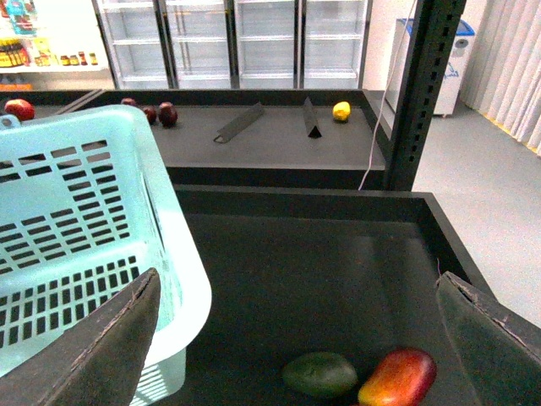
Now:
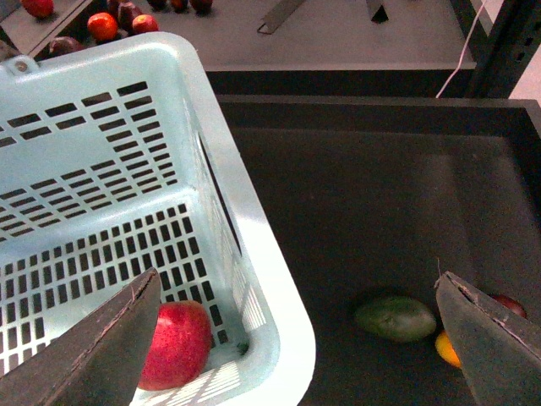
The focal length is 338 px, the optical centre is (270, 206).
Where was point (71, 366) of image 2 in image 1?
on the gripper
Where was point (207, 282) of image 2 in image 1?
hidden
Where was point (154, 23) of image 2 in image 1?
hidden
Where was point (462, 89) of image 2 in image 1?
[378, 185]
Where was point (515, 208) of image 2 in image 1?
[425, 278]
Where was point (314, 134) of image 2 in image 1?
[257, 219]
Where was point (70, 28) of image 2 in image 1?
hidden
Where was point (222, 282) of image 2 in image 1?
hidden
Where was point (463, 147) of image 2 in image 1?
[382, 230]
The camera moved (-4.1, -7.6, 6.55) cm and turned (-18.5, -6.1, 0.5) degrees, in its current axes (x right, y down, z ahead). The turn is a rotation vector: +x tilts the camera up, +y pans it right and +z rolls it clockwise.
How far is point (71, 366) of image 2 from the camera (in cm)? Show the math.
Same point in image 1: it moves with the camera, so can't triangulate
Depth by eye ≈ 6.2 cm
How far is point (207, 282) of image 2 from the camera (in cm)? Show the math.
Same point in image 1: hidden, so can't triangulate
Depth by eye ≈ 37.6 cm
